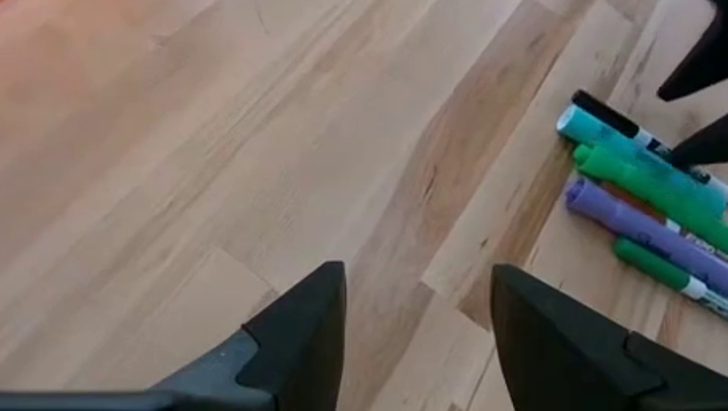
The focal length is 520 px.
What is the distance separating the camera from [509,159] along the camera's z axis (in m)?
0.306

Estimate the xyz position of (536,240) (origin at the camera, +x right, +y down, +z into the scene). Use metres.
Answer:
(0.097, 0.019, 0.290)

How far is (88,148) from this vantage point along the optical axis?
24.0cm

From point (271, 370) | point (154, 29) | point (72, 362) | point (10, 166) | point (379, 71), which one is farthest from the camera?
point (379, 71)

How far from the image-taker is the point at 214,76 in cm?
27.1

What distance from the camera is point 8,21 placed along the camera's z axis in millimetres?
251

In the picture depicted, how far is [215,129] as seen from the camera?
0.855 ft

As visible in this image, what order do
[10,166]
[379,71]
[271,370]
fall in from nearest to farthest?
1. [271,370]
2. [10,166]
3. [379,71]

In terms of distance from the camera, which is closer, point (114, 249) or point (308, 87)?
point (114, 249)

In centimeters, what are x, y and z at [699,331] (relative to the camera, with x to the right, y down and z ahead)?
(19.8, 7.4, 29.8)

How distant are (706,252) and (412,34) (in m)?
0.221

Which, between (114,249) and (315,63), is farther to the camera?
(315,63)

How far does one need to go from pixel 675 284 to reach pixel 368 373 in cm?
19.4

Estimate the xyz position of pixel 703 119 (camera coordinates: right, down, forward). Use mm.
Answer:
(249, -63, 370)

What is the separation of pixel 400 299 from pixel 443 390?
0.154 ft

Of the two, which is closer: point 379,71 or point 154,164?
point 154,164

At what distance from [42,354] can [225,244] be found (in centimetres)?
8.2

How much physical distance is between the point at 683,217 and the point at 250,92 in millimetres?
268

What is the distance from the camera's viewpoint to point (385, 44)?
31.2 cm

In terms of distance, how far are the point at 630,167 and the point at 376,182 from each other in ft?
0.525

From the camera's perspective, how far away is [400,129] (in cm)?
29.2

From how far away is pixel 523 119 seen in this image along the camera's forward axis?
321mm

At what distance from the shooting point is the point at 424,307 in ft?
0.842
